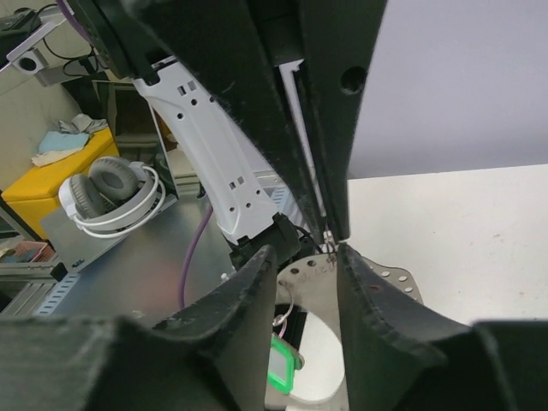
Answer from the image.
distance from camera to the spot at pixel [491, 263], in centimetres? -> 46.1
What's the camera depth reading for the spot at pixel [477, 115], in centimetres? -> 59.2
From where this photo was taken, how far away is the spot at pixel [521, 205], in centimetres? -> 51.5
